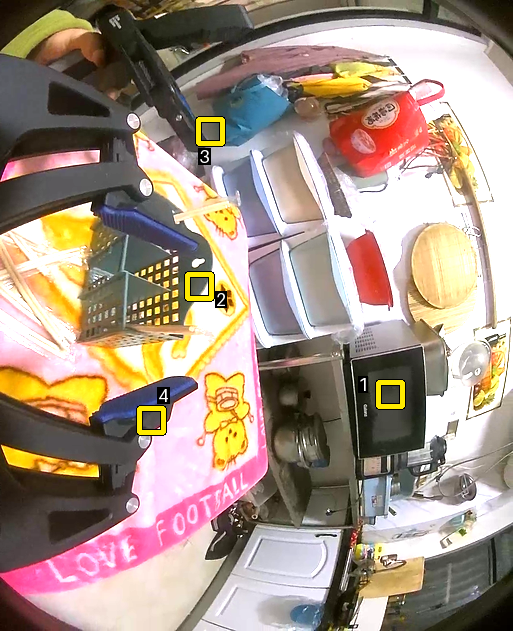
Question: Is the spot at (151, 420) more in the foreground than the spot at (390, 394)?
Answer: yes

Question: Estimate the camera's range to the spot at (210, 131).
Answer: 980 mm

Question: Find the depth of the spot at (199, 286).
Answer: 261 mm

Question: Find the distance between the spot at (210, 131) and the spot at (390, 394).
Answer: 1414 mm

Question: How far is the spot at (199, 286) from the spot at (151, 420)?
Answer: 195 mm

